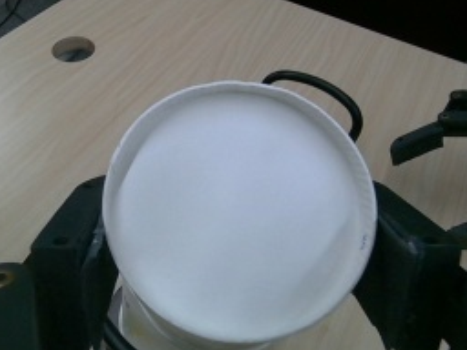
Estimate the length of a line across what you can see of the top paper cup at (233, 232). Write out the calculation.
Actual size ≈ 5.2 cm
Endpoints: (158, 101), (291, 332)
Size in pixels = √((291 - 158)² + (332 - 101)²) = 267 px
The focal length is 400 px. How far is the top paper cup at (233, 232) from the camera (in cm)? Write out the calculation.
Distance from the camera = focal length × actual size / size in pixels = 400 × 5.2 / 267 = 7.8 cm
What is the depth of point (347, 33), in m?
0.503
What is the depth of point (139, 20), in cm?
49.7
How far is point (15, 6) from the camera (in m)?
1.797
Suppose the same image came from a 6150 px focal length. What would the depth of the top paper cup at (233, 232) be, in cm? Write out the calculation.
Distance from the camera = focal length × actual size / size in pixels = 6150 × 5.2 / 267 = 119.8 cm
